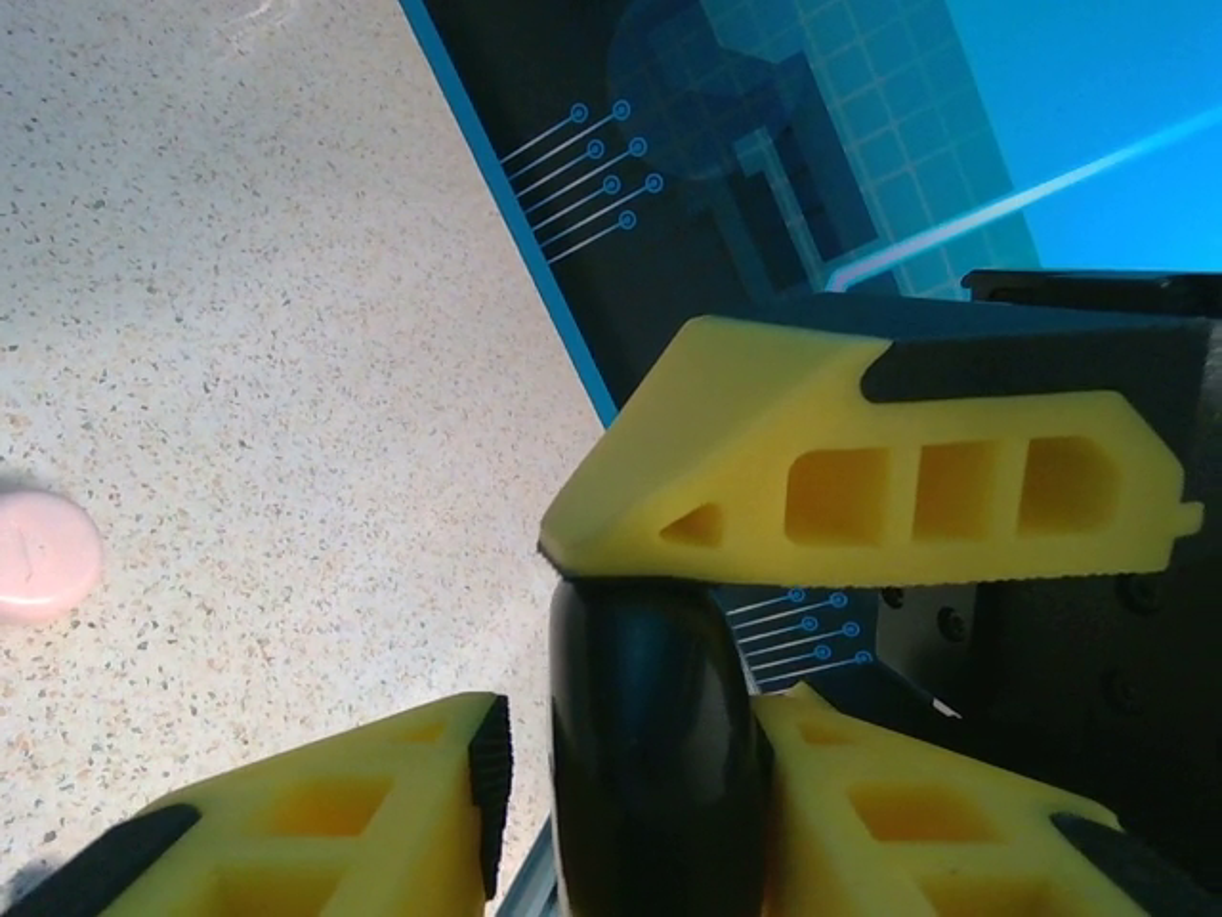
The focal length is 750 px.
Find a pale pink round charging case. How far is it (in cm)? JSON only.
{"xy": [48, 535], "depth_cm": 26.7}
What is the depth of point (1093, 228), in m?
0.601
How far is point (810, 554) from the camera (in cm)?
7.5
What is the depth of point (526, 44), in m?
0.708
